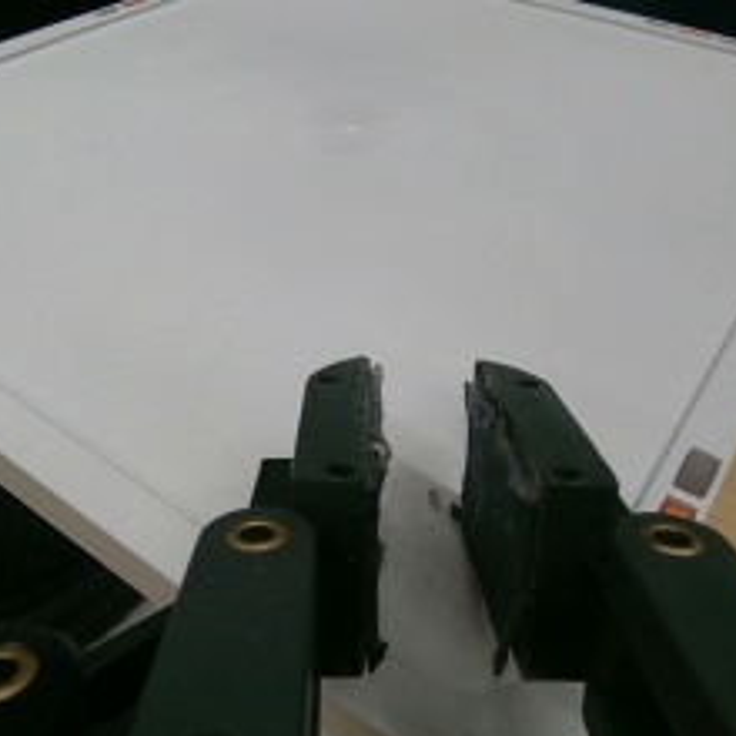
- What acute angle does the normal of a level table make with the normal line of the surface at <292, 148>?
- 4 deg
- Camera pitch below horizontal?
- 43 deg
